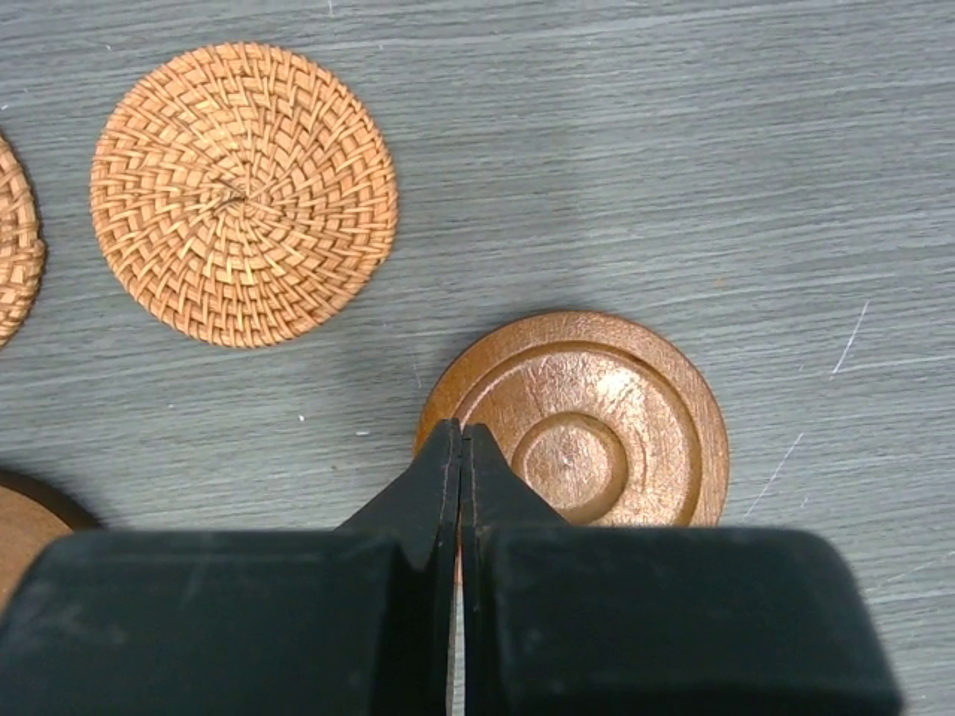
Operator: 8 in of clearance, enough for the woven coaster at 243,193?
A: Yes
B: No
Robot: A: Yes
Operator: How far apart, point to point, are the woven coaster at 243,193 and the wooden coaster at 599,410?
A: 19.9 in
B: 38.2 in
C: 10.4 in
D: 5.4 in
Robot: D: 5.4 in
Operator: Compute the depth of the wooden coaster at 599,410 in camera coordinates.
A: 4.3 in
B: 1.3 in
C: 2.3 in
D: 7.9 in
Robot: D: 7.9 in
